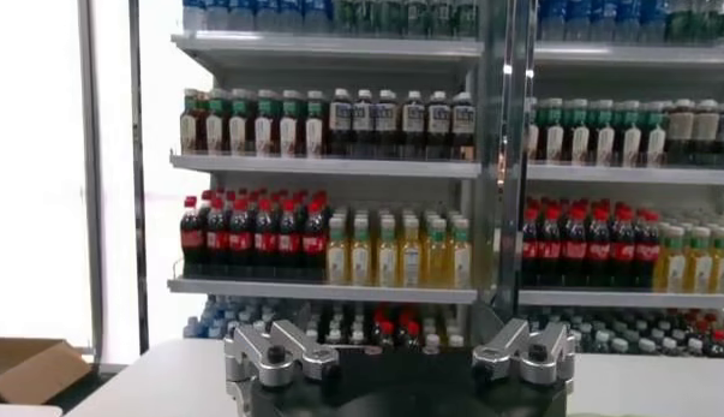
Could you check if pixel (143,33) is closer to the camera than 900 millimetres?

No

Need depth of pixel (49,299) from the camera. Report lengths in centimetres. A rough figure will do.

Approx. 192 centimetres

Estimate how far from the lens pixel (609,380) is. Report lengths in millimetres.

Approx. 519 millimetres

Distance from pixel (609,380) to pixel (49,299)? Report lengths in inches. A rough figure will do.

Approx. 92 inches

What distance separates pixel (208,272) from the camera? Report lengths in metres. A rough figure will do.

Approx. 1.17 metres

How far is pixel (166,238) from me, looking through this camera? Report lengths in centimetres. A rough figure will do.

Approx. 180 centimetres

